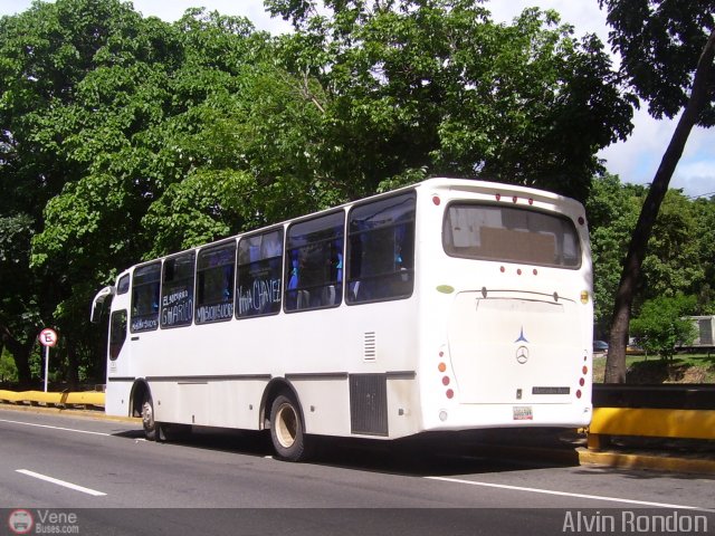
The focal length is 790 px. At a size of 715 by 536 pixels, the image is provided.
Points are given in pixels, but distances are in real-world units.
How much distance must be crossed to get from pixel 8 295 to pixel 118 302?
18487 mm

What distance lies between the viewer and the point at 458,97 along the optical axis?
46.8 ft

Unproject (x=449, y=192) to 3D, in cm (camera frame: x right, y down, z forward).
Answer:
(115, -94, 988)

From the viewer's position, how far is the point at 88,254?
27188 millimetres

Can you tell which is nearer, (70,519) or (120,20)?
(70,519)

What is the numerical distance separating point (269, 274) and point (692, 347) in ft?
128

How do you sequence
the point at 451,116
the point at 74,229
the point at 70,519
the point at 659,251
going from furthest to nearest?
the point at 659,251 → the point at 74,229 → the point at 451,116 → the point at 70,519

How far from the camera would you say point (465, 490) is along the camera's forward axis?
8.95 meters

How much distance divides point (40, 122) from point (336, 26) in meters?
14.5

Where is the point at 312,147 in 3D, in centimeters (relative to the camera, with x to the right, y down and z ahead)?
(-89, -235, 1555)

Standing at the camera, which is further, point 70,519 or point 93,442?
point 93,442

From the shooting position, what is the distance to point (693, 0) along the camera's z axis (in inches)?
539

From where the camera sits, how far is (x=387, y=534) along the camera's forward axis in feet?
22.2

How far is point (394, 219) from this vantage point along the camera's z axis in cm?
1018

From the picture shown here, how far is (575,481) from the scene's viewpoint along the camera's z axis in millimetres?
9461

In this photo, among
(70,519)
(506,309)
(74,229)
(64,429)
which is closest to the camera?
(70,519)

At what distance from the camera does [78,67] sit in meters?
28.3

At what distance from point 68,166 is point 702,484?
24.8 meters

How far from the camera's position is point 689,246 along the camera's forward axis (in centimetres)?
4850

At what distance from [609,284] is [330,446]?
3576cm

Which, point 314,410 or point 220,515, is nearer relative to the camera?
point 220,515

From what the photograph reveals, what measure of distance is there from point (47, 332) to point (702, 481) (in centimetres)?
2481

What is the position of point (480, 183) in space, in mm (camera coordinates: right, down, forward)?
(1567, -1071, 10078)
